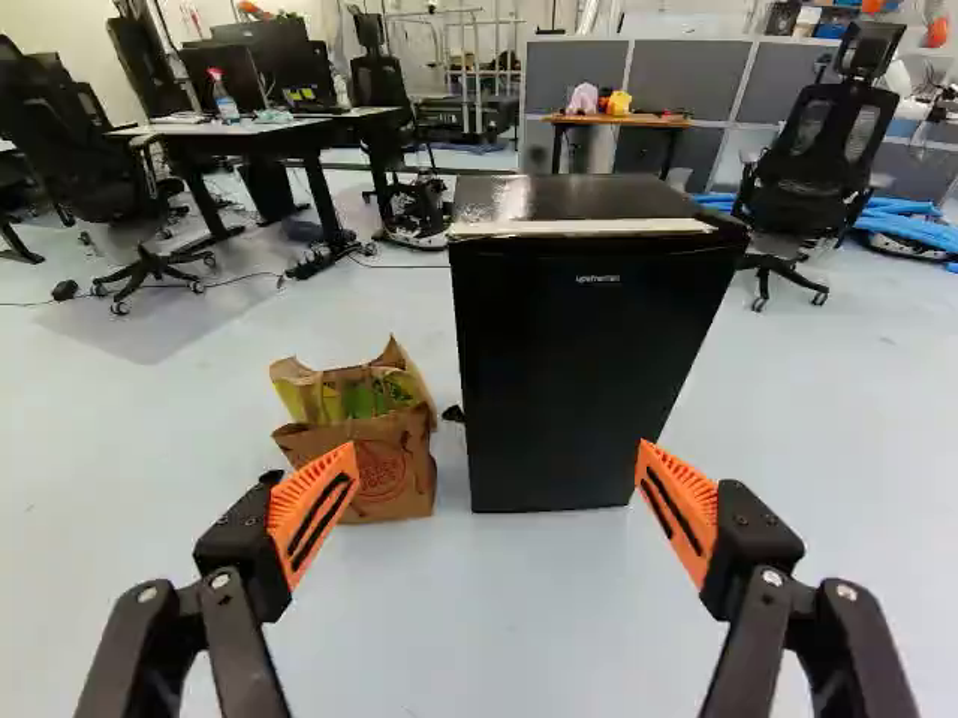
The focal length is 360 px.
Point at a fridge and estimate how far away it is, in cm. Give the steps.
Location: (583, 359)
Opposite edges: (457, 340), (704, 340)
Apparent size = 704 - 457 = 247 px
Real size: about 45.4 cm
Distance from the camera = focal length * real size / apparent size = 360 * 45.4 / 247 = 66.2 cm
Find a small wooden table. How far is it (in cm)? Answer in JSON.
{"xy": [617, 121], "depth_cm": 251.3}
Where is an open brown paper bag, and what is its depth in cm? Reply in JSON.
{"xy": [374, 456], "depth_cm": 93.1}
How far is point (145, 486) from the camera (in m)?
1.108
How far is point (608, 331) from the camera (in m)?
0.633
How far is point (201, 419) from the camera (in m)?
1.323
